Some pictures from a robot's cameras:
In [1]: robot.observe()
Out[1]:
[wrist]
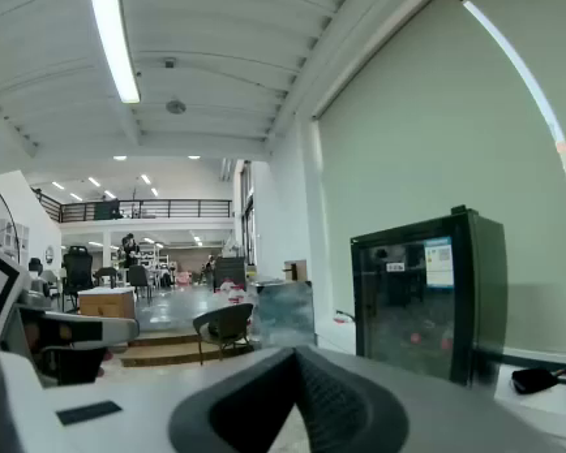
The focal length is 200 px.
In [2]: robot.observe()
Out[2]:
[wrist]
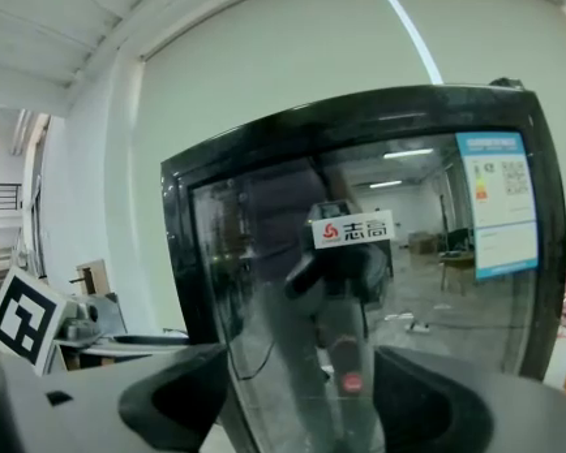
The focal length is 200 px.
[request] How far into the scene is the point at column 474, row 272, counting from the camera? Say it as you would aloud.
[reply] Eleven centimetres.
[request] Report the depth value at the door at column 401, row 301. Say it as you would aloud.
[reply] Twelve centimetres.
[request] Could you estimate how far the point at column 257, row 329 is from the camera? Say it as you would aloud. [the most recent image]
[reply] Sixteen centimetres.
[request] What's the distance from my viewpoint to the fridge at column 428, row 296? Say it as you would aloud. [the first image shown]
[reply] Thirty-seven centimetres.
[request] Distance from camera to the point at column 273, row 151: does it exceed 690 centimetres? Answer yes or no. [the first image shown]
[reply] No.
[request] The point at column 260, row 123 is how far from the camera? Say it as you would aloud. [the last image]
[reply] Sixteen centimetres.
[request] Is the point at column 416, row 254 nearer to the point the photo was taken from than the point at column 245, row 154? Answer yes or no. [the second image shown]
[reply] Yes.
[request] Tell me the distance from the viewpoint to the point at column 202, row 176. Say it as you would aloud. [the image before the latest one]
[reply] Five hundred twenty-five centimetres.
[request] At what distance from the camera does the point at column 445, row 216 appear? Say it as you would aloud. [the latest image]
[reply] Eleven centimetres.
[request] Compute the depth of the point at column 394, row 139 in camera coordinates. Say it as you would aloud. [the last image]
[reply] Twelve centimetres.
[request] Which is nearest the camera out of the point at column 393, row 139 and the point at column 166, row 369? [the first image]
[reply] The point at column 393, row 139.
